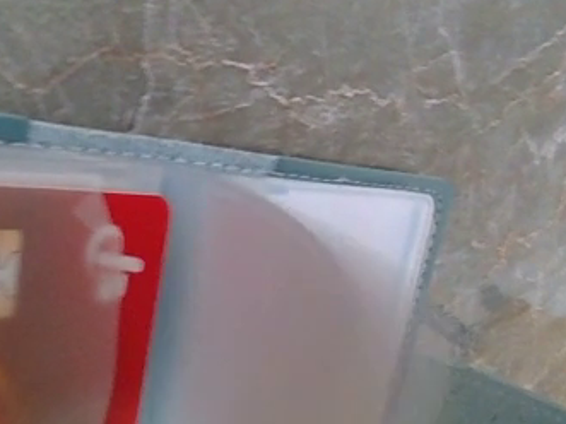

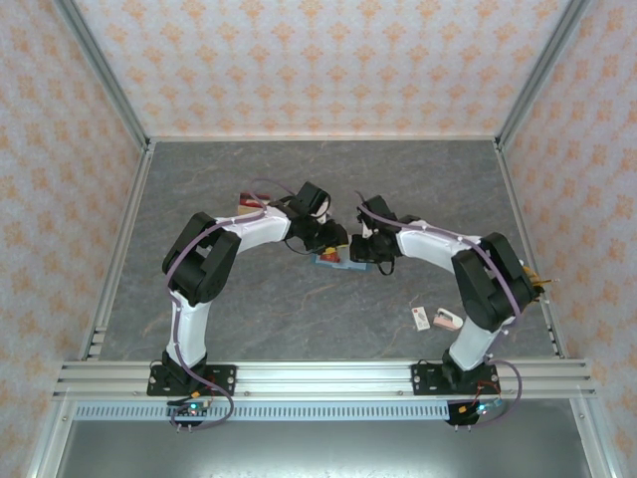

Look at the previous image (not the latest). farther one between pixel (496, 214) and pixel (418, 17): Pixel (496, 214)
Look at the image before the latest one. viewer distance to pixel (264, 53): 11.5cm
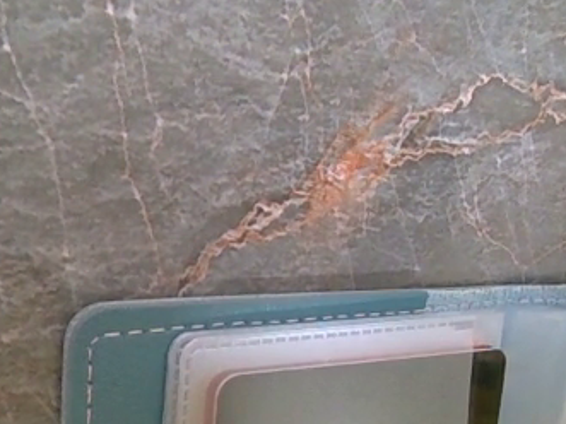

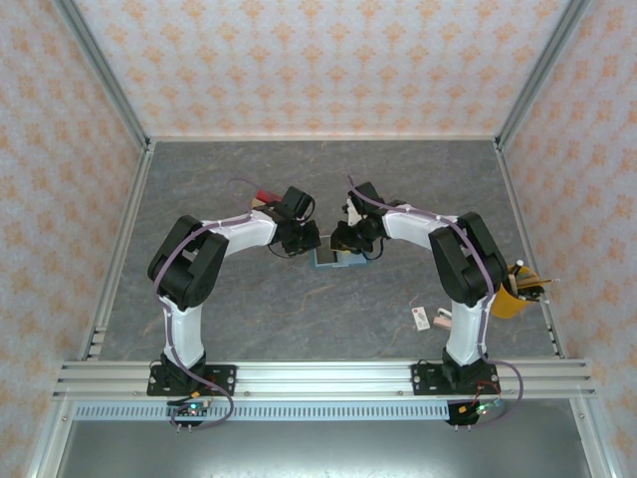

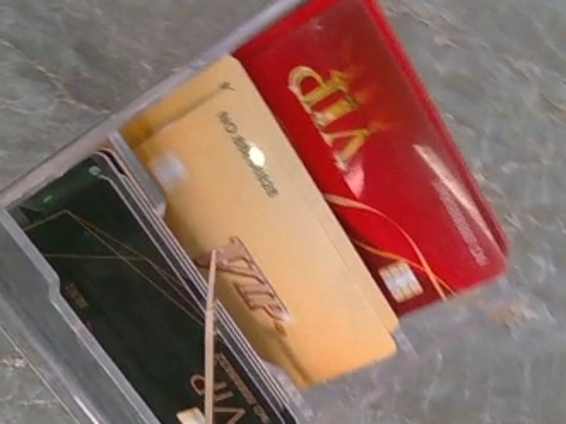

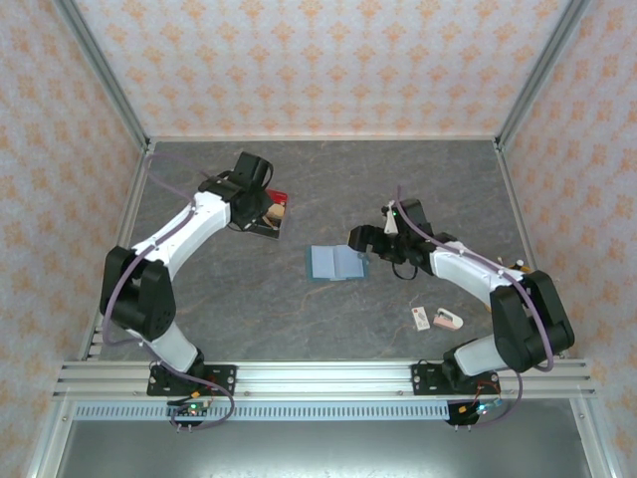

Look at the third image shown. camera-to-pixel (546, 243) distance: 12.9cm
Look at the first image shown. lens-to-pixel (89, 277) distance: 9.0cm
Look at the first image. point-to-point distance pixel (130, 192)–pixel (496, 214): 12.3cm
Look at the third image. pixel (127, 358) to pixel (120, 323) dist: 0.5cm
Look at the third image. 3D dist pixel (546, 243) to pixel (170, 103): 7.9cm
